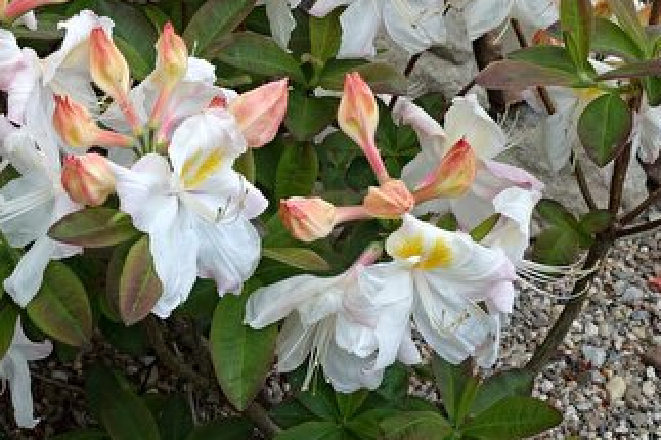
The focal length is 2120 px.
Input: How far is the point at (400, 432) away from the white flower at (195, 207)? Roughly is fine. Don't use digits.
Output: Nineteen centimetres.
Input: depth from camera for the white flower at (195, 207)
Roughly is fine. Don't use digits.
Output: Seventy-nine centimetres.
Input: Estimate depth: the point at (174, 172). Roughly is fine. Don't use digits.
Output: Seventy-nine centimetres.
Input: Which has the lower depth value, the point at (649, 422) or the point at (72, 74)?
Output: The point at (72, 74).
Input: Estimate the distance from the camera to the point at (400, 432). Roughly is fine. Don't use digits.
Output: Ninety-two centimetres.
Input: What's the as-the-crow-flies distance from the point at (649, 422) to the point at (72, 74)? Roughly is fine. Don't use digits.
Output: Fifty centimetres.
